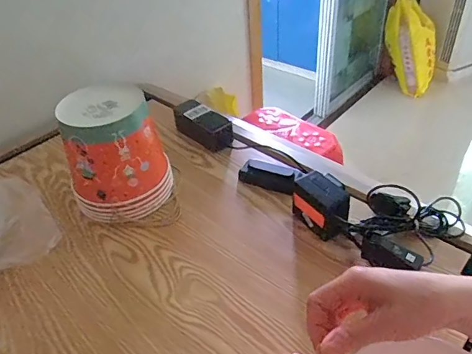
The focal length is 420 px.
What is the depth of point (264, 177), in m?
0.70
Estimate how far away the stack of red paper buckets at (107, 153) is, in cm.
67.1
